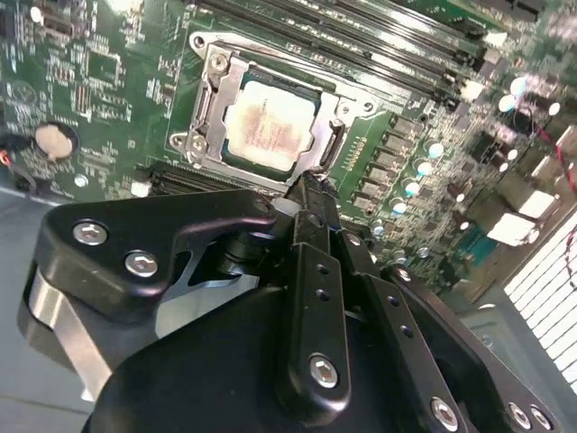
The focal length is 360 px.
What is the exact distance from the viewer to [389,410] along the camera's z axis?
68 millimetres

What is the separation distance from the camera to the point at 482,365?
0.290 feet

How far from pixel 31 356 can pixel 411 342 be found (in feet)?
0.499

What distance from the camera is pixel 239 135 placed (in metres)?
0.196

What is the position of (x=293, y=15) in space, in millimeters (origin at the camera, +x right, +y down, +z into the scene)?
(3, -95, 169)

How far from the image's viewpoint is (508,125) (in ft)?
0.651

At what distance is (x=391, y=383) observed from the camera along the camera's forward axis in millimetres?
72

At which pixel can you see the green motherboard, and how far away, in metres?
(100, 100), 0.194 metres

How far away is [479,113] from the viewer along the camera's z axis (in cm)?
19.5

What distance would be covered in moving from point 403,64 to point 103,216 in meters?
0.163

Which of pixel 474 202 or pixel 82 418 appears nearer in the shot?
pixel 82 418

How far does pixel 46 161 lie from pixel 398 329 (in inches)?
8.81

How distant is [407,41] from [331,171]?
3.14 inches

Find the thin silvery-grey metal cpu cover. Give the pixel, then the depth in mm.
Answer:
(215, 100), 187 mm

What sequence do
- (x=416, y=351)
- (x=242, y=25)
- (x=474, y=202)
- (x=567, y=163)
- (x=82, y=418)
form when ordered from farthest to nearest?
(x=474, y=202) > (x=567, y=163) > (x=242, y=25) > (x=82, y=418) > (x=416, y=351)

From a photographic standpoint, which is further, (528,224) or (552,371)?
(528,224)

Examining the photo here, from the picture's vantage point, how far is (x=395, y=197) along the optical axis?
0.734ft

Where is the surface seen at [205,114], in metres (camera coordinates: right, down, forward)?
(-0.044, -0.054, 0.192)

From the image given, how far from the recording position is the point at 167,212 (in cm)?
8.6
